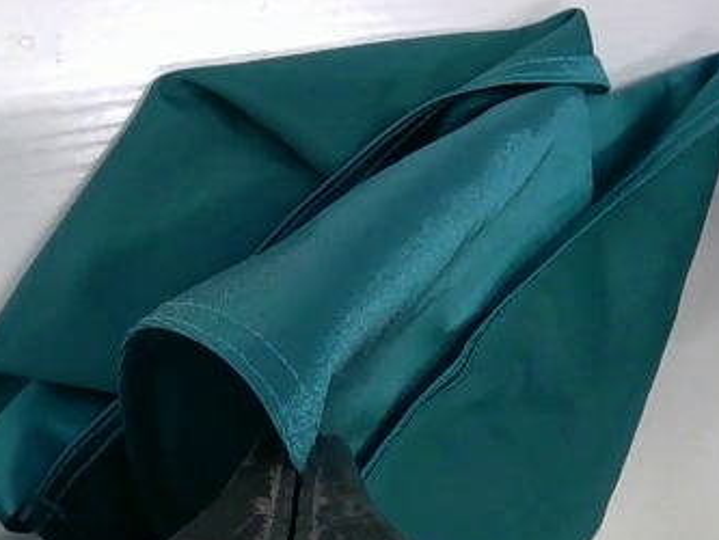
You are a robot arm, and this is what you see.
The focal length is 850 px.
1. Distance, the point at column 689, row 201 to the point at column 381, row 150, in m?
Close to 0.133 m.
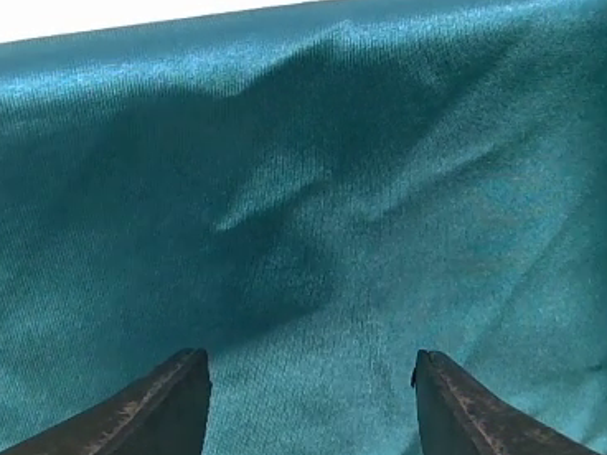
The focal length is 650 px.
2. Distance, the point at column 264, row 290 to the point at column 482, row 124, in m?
Close to 0.072 m.
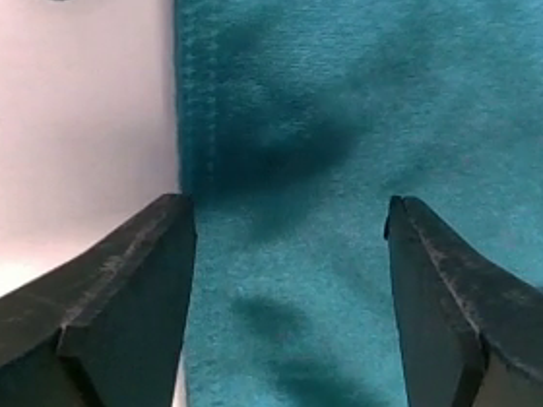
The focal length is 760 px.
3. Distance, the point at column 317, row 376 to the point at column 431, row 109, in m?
Close to 0.075 m.
